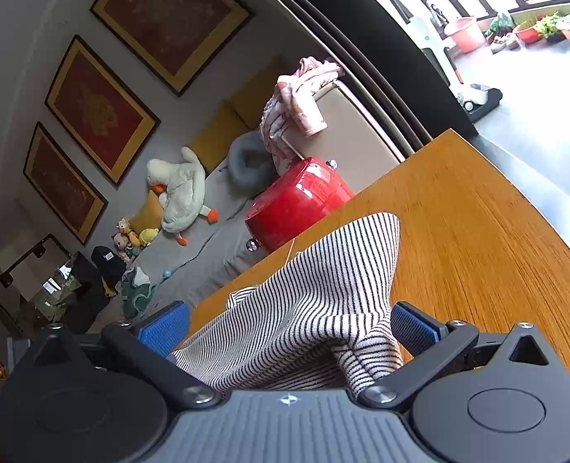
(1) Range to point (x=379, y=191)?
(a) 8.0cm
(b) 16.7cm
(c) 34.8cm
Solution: (c)
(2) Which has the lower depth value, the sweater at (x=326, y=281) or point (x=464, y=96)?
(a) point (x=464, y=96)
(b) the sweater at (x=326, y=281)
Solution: (b)
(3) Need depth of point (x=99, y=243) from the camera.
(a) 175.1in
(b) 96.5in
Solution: (b)
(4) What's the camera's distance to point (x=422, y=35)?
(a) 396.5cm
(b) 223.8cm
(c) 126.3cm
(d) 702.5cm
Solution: (c)
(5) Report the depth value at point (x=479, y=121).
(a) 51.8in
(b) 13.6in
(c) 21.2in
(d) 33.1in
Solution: (a)
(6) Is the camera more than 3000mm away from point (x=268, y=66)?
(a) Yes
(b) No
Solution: (b)
